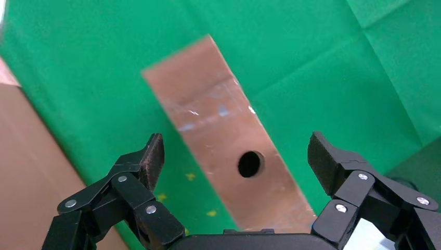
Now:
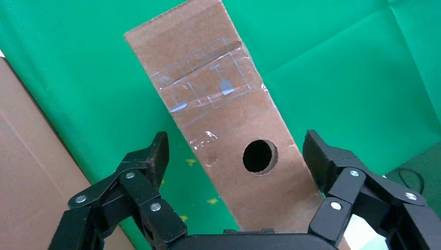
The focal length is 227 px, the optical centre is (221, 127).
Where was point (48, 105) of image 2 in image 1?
[57, 128]
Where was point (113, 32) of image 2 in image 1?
[117, 61]
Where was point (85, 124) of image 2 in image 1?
[91, 143]
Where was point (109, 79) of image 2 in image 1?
[114, 102]
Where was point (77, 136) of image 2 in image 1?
[83, 155]
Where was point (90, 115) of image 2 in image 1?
[95, 136]
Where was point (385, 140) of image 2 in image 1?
[369, 151]
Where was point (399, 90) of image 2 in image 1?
[378, 105]
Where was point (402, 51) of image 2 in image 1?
[377, 70]
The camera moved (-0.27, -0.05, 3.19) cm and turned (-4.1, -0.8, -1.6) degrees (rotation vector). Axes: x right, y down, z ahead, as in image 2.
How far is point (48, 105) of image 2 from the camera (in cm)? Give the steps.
Match in image 1: (57, 128)
Lens distortion: small
With the camera's turn undone = (57, 128) rotated by (4.1, 0.8, 1.6) degrees = (62, 107)
Disparity in x = 62 - 48 = 14 px
Pixels from centre = 62 - 221 = -159 px
Depth = (focal length * move right - pixels from centre * move ahead) / disparity = (227 * (-0.27) - (-159) * 3.19) / 14 = (-61.29 - (-507.21)) / 14 = 445.92 / 14 = 31.9 cm
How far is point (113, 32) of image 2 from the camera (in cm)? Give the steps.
Match in image 1: (117, 61)
Lens distortion: small
With the camera's turn undone = (117, 61) rotated by (4.1, 0.8, 1.6) degrees = (120, 41)
Disparity in y = 41 - 32 = 9 px, too small to triangulate
Depth by eye: about 32.0 cm
